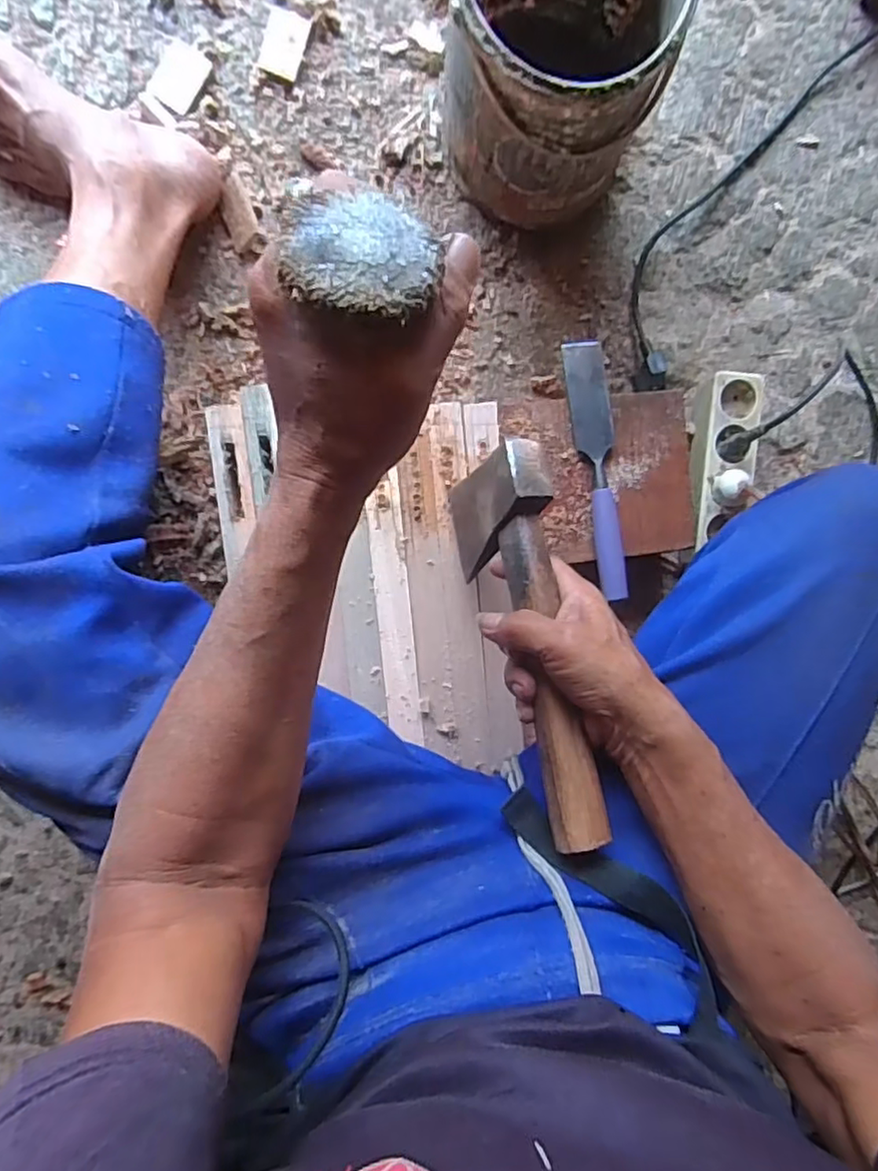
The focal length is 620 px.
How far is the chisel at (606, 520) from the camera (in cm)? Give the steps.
Opposite edges: (579, 341), (619, 605)
True size across the line of sight ≈ 25.0 cm
Size in the image = √((619 − 579)² + (605 − 341)²) = 267 px
Distance from the camera = focal length × true size ÷ size in the image = 620 × 25.0 ÷ 267 = 58.1 cm
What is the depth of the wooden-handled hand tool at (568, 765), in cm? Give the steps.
Opposite edges: (495, 449), (568, 856)
True size across the line of sight ≈ 28.8 cm
Size in the image = √((568 − 495)² + (856 − 449)²) = 413 px
Distance from the camera = focal length × true size ÷ size in the image = 620 × 28.8 ÷ 413 = 43.2 cm
